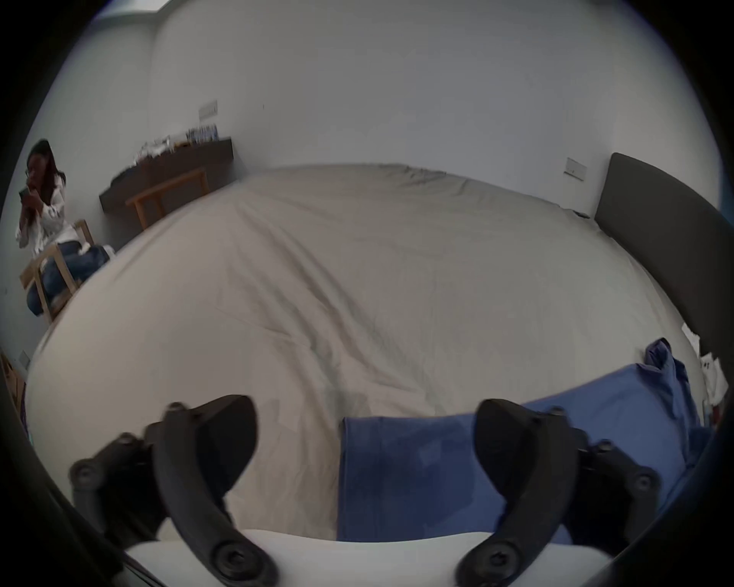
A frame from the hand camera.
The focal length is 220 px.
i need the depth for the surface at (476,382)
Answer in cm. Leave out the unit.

15.1

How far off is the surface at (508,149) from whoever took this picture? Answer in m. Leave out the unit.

0.775

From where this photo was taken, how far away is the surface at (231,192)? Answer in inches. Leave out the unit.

24.8

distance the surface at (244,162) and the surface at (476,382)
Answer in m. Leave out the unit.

1.477

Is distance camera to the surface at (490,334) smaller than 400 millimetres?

Yes

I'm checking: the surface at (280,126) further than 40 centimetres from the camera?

Yes

